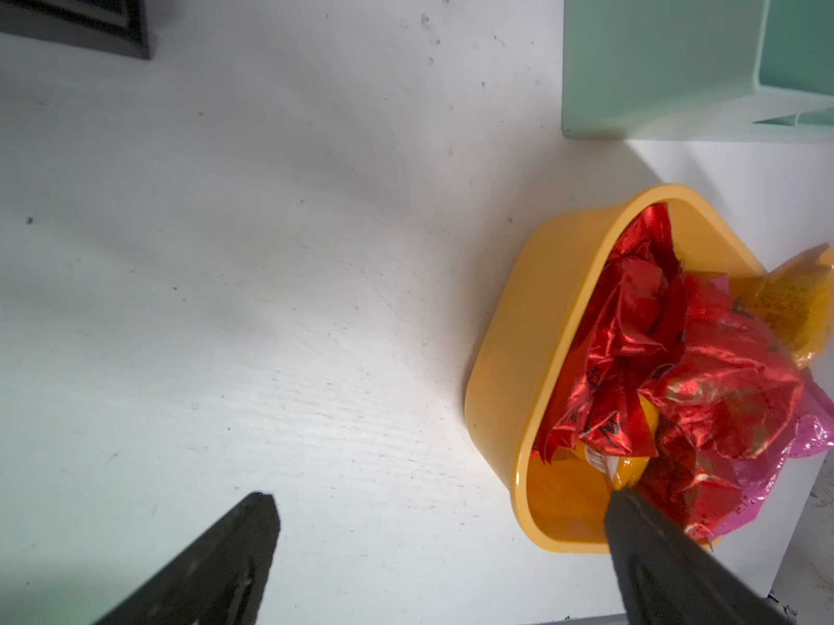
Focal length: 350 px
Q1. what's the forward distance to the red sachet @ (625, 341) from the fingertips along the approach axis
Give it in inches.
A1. 2.0 inches.

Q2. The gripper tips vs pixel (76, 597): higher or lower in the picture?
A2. Higher.

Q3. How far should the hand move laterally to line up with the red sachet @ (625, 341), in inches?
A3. 2.7 inches to the right.

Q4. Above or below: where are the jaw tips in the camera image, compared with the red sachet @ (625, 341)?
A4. Below.

